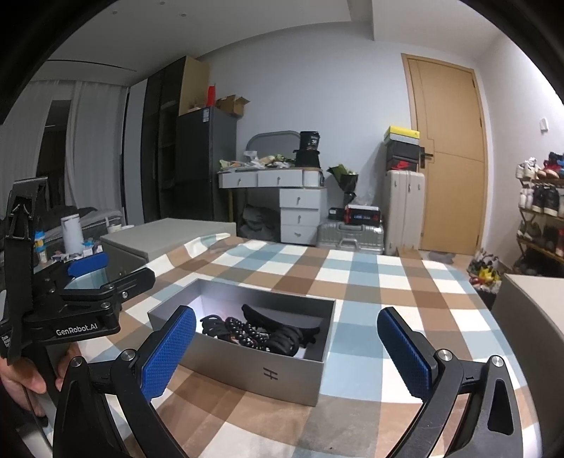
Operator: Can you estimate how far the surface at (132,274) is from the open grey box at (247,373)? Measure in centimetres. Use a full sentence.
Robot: Measured point to point, the open grey box at (247,373) and the surface at (132,274) are 12.7 centimetres apart.
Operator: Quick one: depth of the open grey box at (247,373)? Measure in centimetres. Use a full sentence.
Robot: The open grey box at (247,373) lies at roughly 16.3 centimetres from the camera.
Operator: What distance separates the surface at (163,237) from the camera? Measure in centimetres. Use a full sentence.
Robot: The camera is separated from the surface at (163,237) by 55.3 centimetres.
